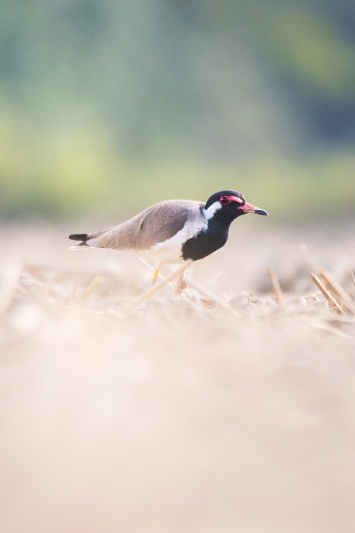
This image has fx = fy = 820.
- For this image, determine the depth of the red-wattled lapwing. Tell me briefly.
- Roughly 52.8 in from the viewpoint.
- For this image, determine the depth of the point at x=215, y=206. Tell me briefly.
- Roughly 52.4 in from the viewpoint.
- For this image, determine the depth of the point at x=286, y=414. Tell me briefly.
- Roughly 33.3 in from the viewpoint.
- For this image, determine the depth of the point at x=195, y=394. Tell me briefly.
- Roughly 33.8 in from the viewpoint.
